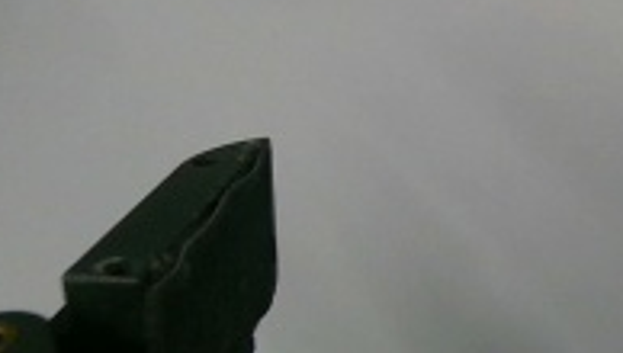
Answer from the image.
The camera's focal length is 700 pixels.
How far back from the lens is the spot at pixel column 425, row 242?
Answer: About 166 mm
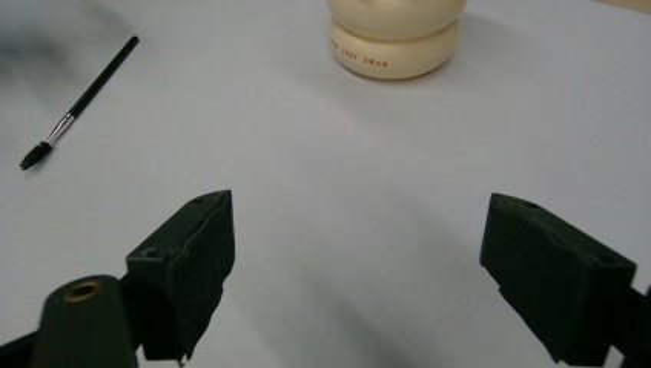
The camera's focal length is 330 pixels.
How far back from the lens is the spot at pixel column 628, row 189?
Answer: About 185 mm
